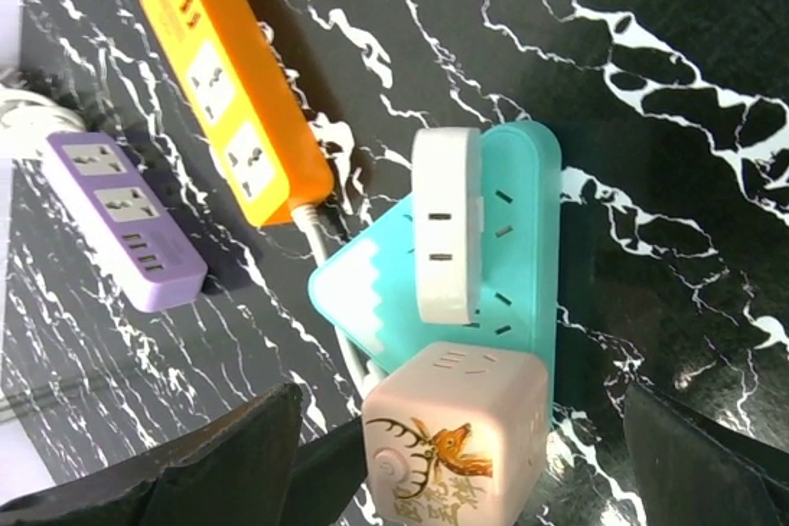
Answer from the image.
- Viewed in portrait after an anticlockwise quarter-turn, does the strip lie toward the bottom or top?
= top
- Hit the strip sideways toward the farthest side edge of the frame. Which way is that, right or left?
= left
